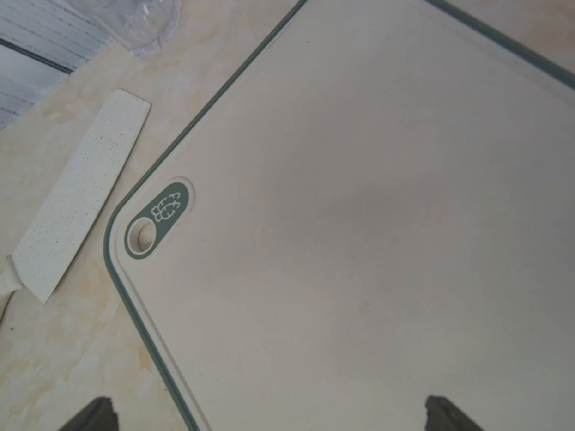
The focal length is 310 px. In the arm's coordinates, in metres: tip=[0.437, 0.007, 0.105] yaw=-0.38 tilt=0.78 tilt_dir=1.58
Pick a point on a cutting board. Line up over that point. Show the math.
Cutting board: pixel (413, 221)
Where the gripper would land: (332, 351)
Gap right in the image ~ 0.050 m
Gap up in the image ~ 0.068 m
Image right, in the arm's axes = (cos(yaw), sin(yaw)) = (cos(-0.38), sin(-0.38)) = (0.929, -0.371)
Image up, in the arm's axes = (-sin(yaw), cos(yaw)) = (0.371, 0.929)
Move = gap right * image right + gap up * image up = 0.050 * (0.929, -0.371) + 0.068 * (0.371, 0.929) = (0.072, 0.045) m
Target = tip + move = (0.437, 0.007) + (0.072, 0.045) = (0.509, 0.052) m
Distance to move = sqrt(0.072**2 + 0.045**2) = 0.085 m
Lined up already (within 0.02 m)? 0.085 >= 0.02, so no
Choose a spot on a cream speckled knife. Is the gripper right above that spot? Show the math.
Cream speckled knife: pixel (43, 256)
Where the gripper would land: (332, 351)
Gap right in the image ~ -0.259 m
Gap up in the image ~ 0.061 m
Image right, in the arm's axes = (cos(yaw), sin(yaw)) = (cos(-0.38), sin(-0.38)) = (0.929, -0.371)
Image up, in the arm's axes = (-sin(yaw), cos(yaw)) = (0.371, 0.929)
Move = gap right * image right + gap up * image up = -0.259 * (0.929, -0.371) + 0.061 * (0.371, 0.929) = (-0.218, 0.153) m
Target = tip + move = (0.437, 0.007) + (-0.218, 0.153) = (0.219, 0.160) m
Distance to move = sqrt((-0.218)**2 + 0.153**2) = 0.266 m
Lined up (within 0.02 m)? 0.266 >= 0.02, so no
